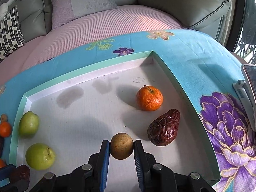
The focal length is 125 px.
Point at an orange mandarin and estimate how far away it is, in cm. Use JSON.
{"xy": [149, 98], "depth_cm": 15.8}
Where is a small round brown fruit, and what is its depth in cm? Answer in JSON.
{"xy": [121, 148], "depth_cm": 11.3}
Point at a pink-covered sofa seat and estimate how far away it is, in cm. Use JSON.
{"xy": [104, 26], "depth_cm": 38.0}
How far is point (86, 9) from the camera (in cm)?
49.9
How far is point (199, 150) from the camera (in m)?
0.133
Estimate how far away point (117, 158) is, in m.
0.117
